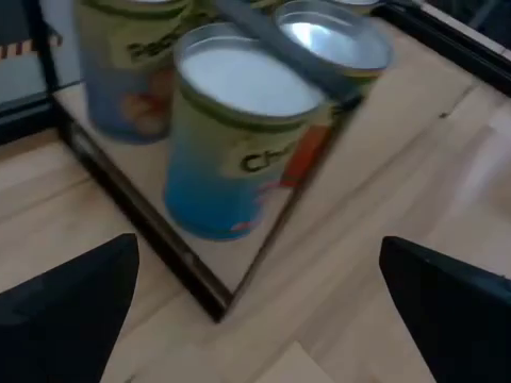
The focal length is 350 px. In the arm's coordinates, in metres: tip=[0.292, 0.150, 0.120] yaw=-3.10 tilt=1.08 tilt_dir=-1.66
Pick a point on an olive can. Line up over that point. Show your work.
Olive can: at (130, 30)
Where the gripper would land: (202, 365)
Gap right in the image ≈ -0.064 m
Gap up in the image ≈ 0.114 m
Image right, in the arm's axes = (cos(yaw), sin(yaw)) = (cos(-3.10), sin(-3.10)) = (-0.999, -0.042)
Image up, in the arm's axes = (-sin(yaw), cos(yaw)) = (0.042, -0.999)
Move = gap right * image right + gap up * image up = -0.064 * (-0.999, -0.042) + 0.114 * (0.042, -0.999) = (0.069, -0.111) m
Goal = tip + move = (0.292, 0.150) + (0.069, -0.111) = (0.361, 0.039) m
Distance to move = sqrt(0.069^2 + (-0.111)^2) = 0.131 m
Already lined up (within 0.02 m)? 0.131 >= 0.02, so no
